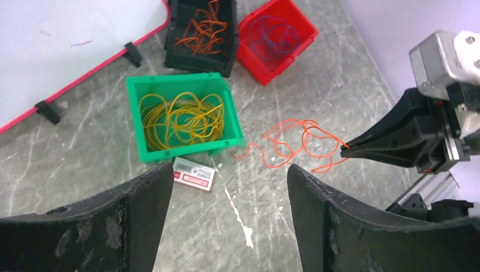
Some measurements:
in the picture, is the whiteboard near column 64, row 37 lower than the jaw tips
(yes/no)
No.
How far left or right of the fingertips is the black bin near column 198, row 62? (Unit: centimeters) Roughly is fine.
Left 7cm.
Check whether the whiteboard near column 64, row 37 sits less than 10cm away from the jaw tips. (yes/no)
No.
